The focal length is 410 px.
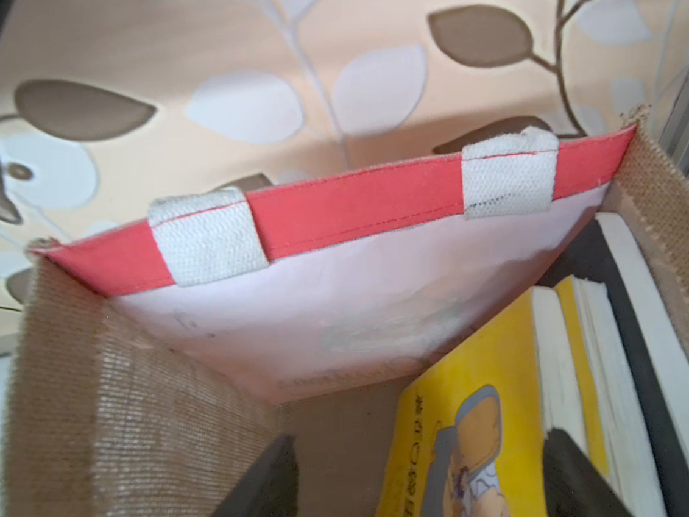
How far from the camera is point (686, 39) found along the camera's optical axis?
0.269m

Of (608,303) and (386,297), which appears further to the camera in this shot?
(386,297)

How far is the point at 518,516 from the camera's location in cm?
15.0

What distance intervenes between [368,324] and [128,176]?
0.239 metres

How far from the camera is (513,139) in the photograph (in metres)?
0.157

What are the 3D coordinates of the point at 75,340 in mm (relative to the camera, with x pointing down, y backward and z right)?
(29, -185, -104)

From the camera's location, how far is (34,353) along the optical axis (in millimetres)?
168

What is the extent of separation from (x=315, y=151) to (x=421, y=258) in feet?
0.580

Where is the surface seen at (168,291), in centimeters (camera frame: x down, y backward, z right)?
(1.3, -20.4, -7.7)

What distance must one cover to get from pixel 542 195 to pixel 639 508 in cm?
11.2

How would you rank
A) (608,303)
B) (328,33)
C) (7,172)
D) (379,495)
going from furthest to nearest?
(7,172) > (379,495) > (328,33) > (608,303)

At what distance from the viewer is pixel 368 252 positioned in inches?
7.84

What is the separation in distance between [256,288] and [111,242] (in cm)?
6.2

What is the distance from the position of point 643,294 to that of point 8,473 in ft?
0.734

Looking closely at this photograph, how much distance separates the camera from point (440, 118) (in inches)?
12.73

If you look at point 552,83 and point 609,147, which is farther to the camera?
point 552,83

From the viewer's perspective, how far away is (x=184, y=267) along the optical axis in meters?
0.192

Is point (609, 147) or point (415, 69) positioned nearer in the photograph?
point (609, 147)

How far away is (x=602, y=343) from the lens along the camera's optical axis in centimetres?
14.6

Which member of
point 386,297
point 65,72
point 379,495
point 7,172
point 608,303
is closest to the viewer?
point 608,303

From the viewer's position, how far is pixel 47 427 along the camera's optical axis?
0.168 meters

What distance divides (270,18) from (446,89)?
0.134 meters

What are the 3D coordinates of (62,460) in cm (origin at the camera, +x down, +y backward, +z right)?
(6.6, -17.1, -9.8)
